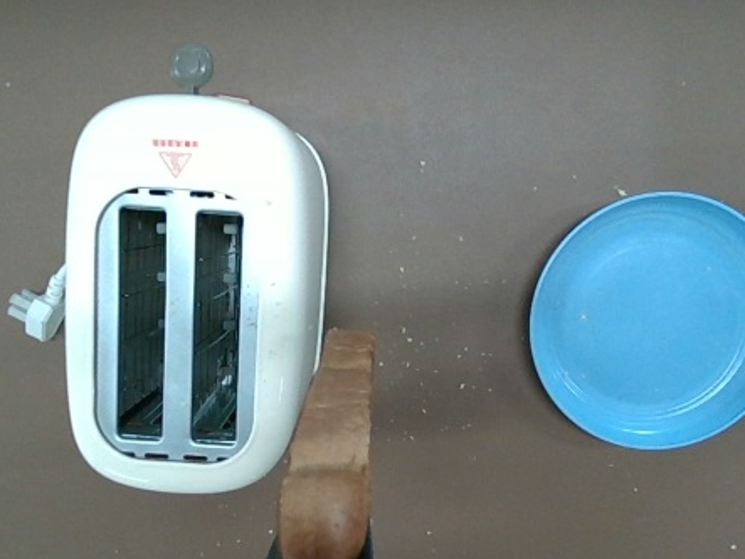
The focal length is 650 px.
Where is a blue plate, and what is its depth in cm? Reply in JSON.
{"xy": [660, 327], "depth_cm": 50.8}
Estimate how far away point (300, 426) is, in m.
0.148
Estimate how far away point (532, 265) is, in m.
0.510
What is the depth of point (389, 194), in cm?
50.2
